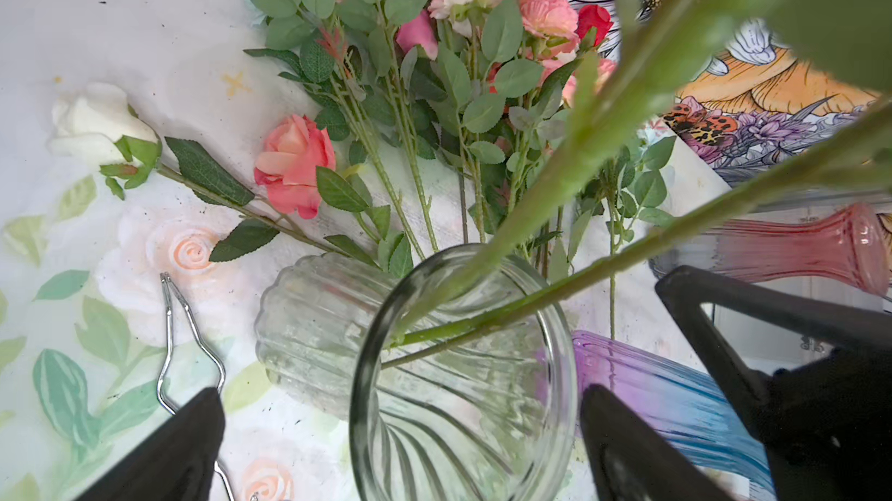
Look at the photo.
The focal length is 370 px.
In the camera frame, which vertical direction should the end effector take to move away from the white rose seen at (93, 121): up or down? down
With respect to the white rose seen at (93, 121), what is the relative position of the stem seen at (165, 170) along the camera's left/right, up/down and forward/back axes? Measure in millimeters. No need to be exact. right: 16 mm, down: 24 mm, forward: 40 mm
